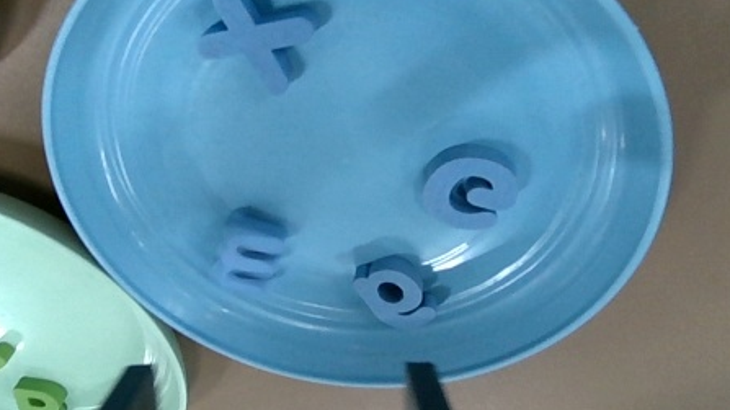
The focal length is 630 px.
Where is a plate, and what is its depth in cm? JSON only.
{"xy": [420, 172], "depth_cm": 22.0}
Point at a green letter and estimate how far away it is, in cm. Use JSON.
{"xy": [38, 396], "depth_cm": 32.8}
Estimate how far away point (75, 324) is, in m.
0.30
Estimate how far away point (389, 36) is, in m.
0.19
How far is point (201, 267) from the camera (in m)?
0.25
